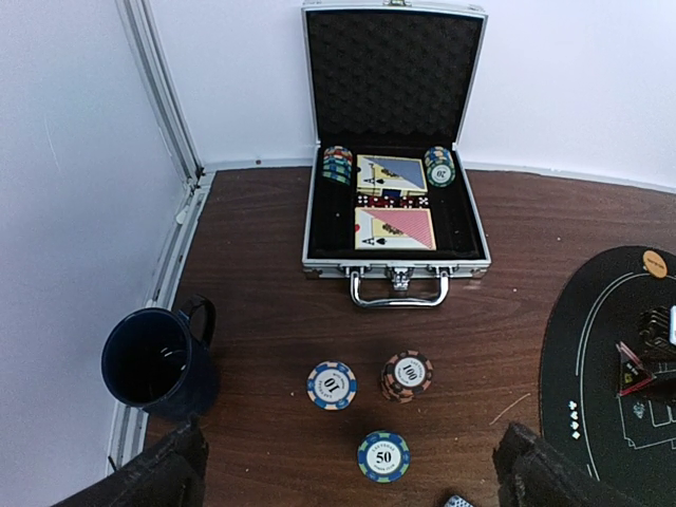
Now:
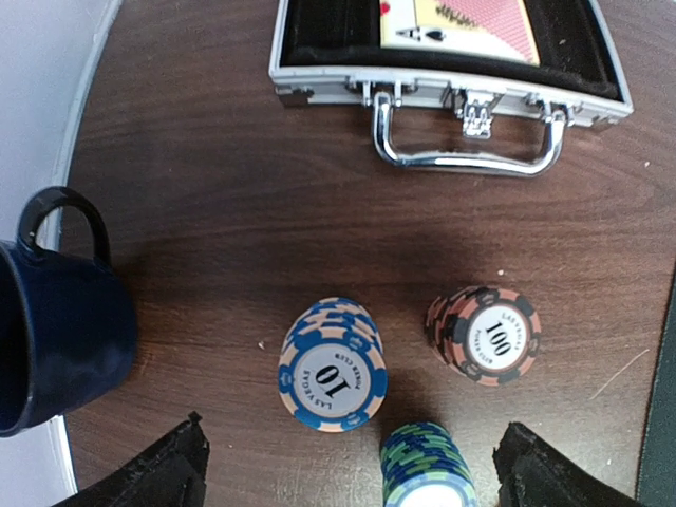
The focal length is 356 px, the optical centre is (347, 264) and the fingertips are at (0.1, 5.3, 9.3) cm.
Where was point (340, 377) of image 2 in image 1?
[335, 383]
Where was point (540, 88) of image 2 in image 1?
[433, 261]
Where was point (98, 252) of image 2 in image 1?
[205, 337]
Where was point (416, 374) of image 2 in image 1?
[376, 408]
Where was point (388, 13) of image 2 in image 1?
[358, 230]
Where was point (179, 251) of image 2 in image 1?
[247, 347]
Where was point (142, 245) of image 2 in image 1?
[225, 342]
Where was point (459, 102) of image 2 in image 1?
[392, 274]
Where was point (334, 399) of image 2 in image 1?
[332, 393]
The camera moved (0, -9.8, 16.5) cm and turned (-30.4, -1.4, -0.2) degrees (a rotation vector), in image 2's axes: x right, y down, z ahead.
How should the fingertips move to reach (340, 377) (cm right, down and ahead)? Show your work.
Same point in image 1: (335, 383)
Lens distortion: small
Without the rotation = (335, 383) rotated by (30.4, 1.4, 0.2) degrees = (344, 189)
Shift in y = 189 − 377 = -188 px
Pixels from centre = 189 − 264 = -75 px
Depth = (focal length × move down − pixels from centre × move ahead) ÷ shift = (356 × (-9.8) − (-75) × 16.5) ÷ (-188) = (-3488.8 − (-1237.5)) ÷ (-188) = -2251.3 ÷ (-188) = 12.0 cm
Right of the camera ≈ -0.2 cm
Down from the camera ≈ 4.0 cm
From the fingertips = (right, down, depth) − fingertips = (-0.2, 4.0, 12.0) − (0.1, 5.3, 9.3) = (-0.3, -1.3, 2.7) cm
Is that point where the fingertips would close? no
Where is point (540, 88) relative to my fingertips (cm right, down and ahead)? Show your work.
Same point in image 1: (433, 261)
Lens distortion: too large to triangulate
Depth ≈ 14.9 cm
Right of the camera ≈ 9.9 cm
Down from the camera ≈ -9.0 cm
From the fingertips = (right, down, depth) − fingertips = (9.9, -9.0, 14.9) − (0.1, 5.3, 9.3) = (9.8, -14.3, 5.6) cm
Is that point where the fingertips would close? no
